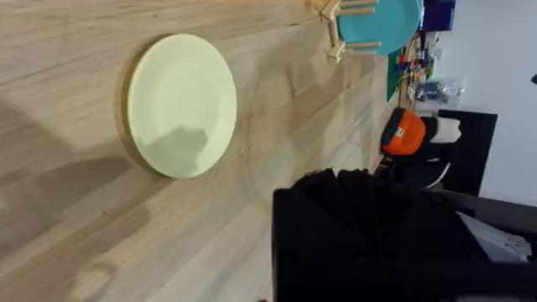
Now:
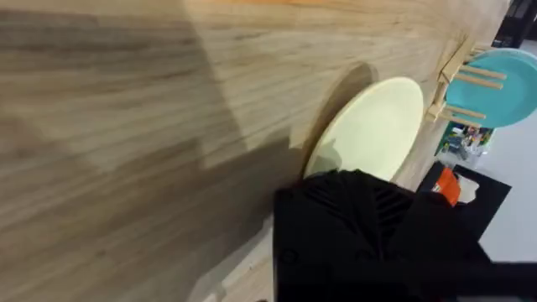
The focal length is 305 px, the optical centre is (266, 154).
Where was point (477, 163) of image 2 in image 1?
[459, 102]
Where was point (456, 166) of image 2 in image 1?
[440, 111]
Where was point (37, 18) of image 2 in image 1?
out of view
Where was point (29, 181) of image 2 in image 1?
out of view
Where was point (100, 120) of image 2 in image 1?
out of view
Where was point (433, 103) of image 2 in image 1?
[333, 46]
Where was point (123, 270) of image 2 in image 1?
out of view
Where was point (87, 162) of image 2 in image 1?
out of view
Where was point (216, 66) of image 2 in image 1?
out of view
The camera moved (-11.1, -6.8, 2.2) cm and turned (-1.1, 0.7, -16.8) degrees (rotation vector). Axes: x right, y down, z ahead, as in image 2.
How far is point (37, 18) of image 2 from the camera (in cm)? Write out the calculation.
Match in image 1: out of view, so can't triangulate
Depth by eye ≈ 6.0 cm
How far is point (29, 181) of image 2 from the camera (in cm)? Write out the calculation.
Match in image 1: out of view, so can't triangulate
Depth by eye ≈ 7.0 cm
